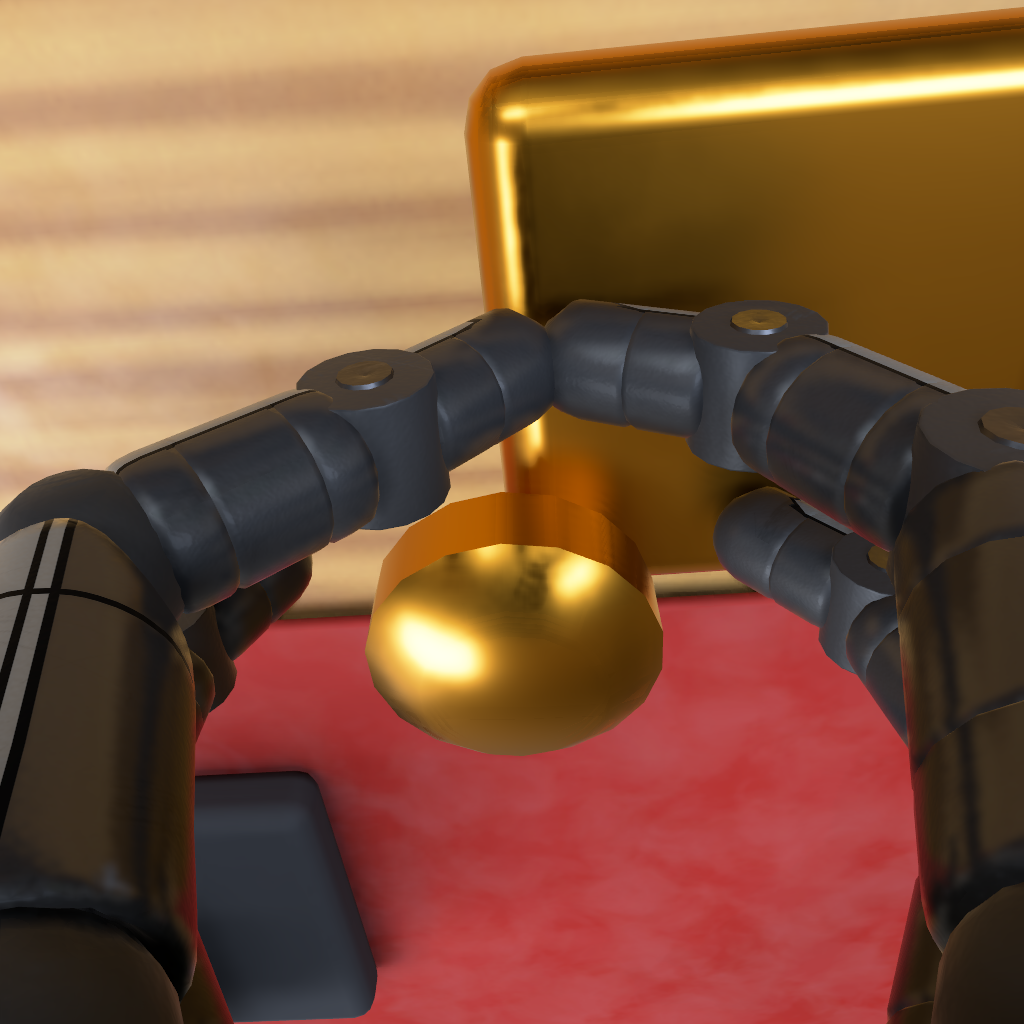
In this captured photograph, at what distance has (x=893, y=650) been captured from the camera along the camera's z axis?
0.111m

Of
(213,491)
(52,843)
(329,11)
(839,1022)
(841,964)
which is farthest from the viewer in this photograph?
(839,1022)

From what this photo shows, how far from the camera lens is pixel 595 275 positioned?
4.85 inches

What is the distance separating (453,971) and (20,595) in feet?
1.821

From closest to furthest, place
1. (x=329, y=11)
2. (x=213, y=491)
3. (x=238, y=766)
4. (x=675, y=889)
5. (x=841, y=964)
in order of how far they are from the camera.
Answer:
1. (x=213, y=491)
2. (x=329, y=11)
3. (x=238, y=766)
4. (x=675, y=889)
5. (x=841, y=964)

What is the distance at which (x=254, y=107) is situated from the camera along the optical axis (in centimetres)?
26.9

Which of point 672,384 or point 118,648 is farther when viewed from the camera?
point 672,384

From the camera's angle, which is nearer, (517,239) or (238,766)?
(517,239)

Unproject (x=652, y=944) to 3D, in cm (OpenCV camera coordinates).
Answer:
(8.6, 26.4, 52.6)

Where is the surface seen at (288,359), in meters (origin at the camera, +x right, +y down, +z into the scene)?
(-0.083, -0.056, 0.318)

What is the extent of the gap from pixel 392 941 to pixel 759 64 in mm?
533

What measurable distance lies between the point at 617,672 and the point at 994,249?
84mm

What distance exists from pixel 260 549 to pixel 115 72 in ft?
0.798

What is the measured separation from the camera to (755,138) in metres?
0.112

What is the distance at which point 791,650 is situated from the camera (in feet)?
1.264

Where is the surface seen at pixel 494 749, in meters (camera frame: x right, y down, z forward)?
(-0.003, 0.042, 0.152)

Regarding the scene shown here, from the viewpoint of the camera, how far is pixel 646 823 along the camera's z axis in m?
0.457

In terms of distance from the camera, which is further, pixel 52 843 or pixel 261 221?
pixel 261 221

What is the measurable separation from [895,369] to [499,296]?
5.9 cm

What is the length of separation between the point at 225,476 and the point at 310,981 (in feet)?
1.608

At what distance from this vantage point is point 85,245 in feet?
0.964

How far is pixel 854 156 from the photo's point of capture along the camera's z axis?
4.47 inches

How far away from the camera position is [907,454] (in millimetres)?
81
